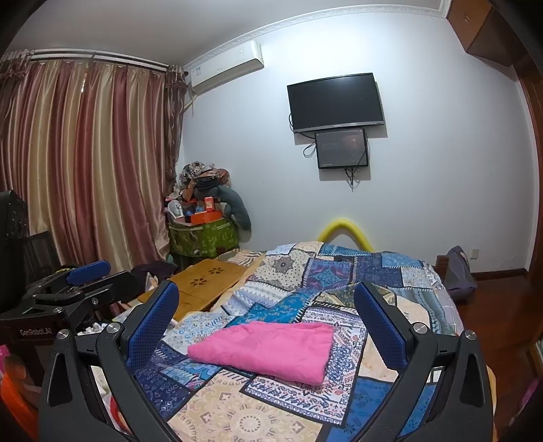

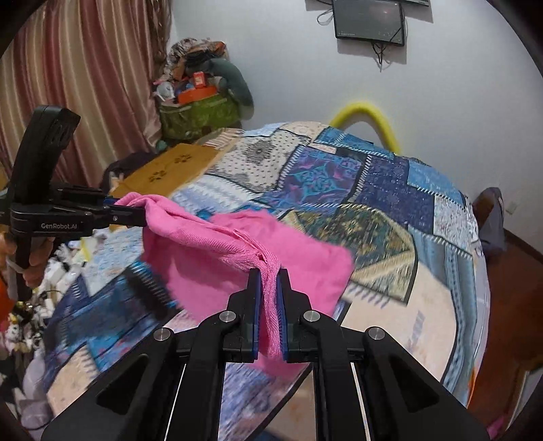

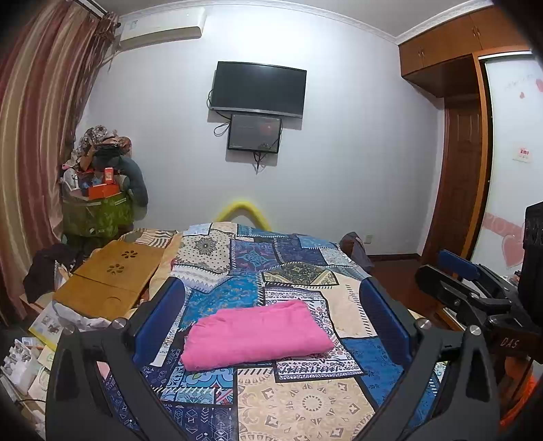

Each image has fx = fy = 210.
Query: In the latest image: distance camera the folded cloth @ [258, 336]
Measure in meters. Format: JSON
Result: {"result_m": 0.34}
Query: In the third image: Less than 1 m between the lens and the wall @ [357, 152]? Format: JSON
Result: {"result": false}
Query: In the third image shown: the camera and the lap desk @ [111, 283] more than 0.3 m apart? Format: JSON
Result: {"result": true}
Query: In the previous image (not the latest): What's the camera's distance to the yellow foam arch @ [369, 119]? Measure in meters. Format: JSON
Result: {"result_m": 1.06}
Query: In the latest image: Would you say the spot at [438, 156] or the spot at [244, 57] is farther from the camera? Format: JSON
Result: {"result": "spot at [438, 156]"}
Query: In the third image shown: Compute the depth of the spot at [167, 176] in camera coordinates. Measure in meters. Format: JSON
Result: {"result_m": 1.58}
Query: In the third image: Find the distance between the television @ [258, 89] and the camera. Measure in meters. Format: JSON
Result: {"result_m": 1.41}
